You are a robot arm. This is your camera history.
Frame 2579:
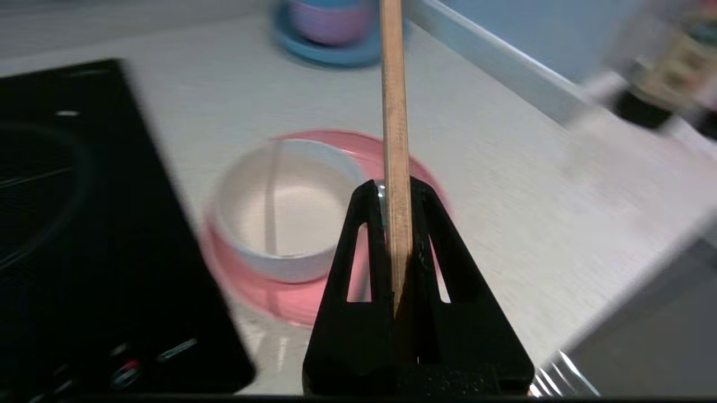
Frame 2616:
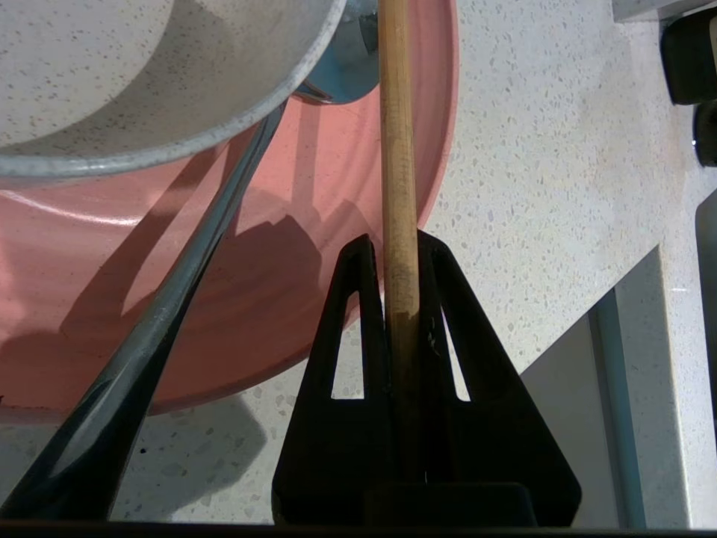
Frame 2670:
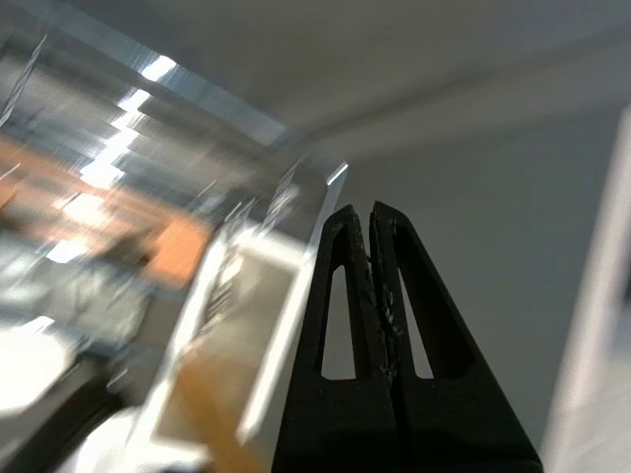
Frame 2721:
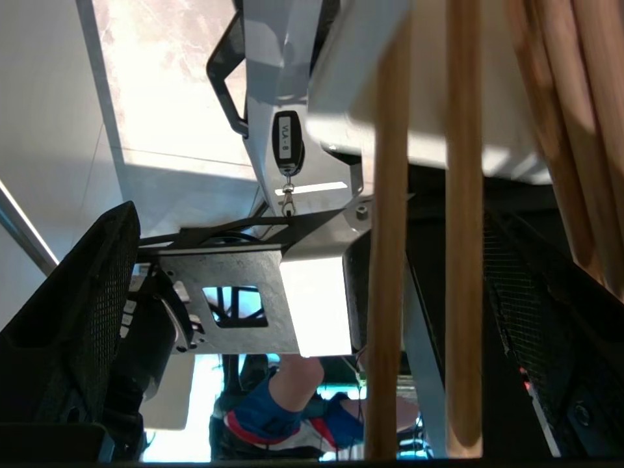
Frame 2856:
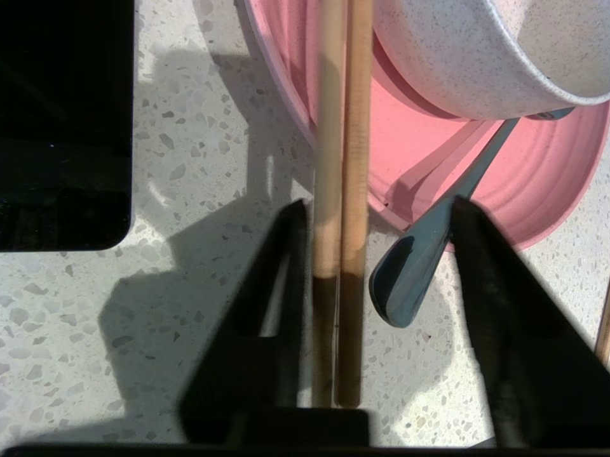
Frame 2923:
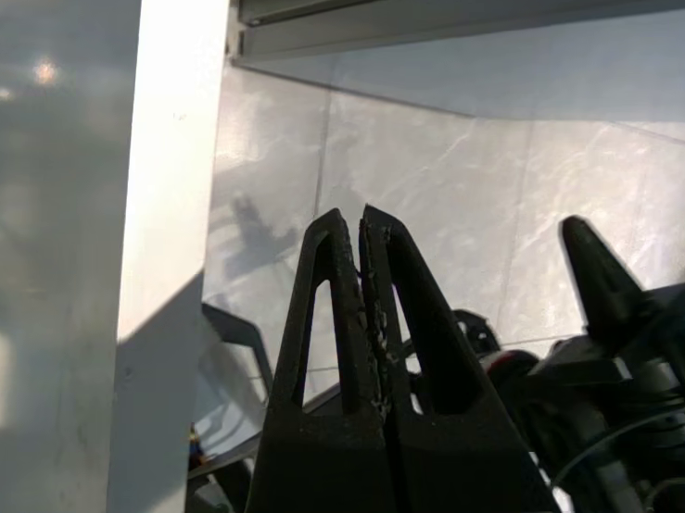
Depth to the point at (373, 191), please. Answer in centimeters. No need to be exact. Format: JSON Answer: {"result_cm": 125}
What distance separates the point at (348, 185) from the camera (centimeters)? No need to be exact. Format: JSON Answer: {"result_cm": 121}
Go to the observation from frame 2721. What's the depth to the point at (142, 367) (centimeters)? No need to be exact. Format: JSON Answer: {"result_cm": 34}
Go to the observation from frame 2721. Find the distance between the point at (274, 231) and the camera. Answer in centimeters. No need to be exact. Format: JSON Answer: {"result_cm": 36}
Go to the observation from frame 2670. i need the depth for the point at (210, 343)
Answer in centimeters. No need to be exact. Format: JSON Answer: {"result_cm": 33}
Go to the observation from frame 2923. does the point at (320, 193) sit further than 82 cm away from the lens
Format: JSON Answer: {"result": true}
